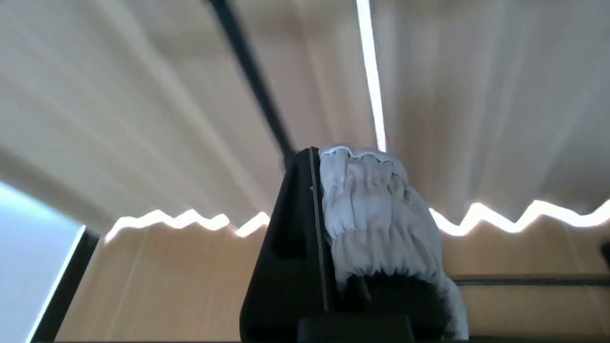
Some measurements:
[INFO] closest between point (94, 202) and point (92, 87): point (92, 87)
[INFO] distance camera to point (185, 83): 78 cm
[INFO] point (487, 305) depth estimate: 105 cm
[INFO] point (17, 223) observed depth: 129 cm
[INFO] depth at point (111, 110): 89 cm
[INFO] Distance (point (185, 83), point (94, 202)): 93 cm
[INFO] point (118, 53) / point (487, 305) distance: 126 cm
